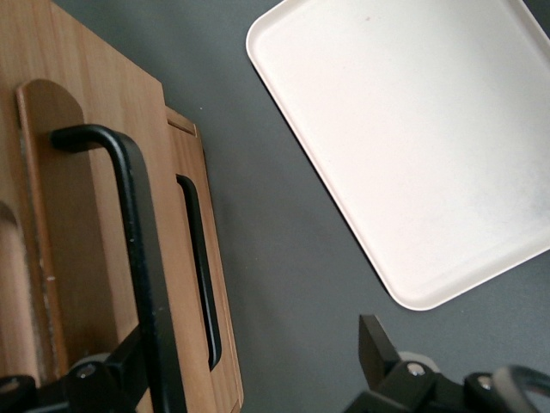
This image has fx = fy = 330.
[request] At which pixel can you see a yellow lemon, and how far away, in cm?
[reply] I can't tell, because I don't see any yellow lemon.
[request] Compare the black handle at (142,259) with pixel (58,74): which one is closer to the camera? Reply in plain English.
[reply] The black handle at (142,259) is nearer.
